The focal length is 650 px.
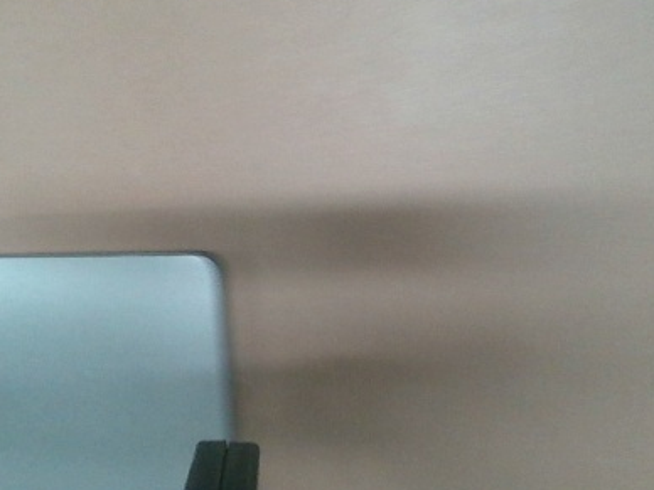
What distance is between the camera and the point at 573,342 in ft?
0.90

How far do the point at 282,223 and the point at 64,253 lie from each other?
10.4 cm

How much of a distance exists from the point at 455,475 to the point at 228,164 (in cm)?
16.8

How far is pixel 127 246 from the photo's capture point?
0.955ft

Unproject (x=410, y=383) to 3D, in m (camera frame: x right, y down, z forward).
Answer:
(0.035, 0.060, 0.285)

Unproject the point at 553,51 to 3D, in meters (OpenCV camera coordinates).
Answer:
(0.086, -0.074, 0.256)

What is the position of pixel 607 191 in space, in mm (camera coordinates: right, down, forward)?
(108, -21, 262)

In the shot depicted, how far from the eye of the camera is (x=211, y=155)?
0.916 feet

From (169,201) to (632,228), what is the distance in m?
0.19

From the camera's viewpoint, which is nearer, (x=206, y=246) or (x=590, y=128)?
(x=590, y=128)

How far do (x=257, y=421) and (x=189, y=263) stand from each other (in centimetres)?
8.0

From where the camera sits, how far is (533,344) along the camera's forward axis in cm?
27.5

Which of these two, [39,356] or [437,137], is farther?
[39,356]

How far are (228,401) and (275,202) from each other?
92 mm

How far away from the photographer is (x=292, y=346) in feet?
0.95

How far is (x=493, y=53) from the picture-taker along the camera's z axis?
10.17 inches

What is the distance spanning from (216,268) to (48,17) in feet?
0.44

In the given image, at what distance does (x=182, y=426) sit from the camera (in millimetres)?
295

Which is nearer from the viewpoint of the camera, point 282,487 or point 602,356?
point 602,356

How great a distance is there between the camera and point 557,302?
271 millimetres

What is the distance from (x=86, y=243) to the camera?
0.29m
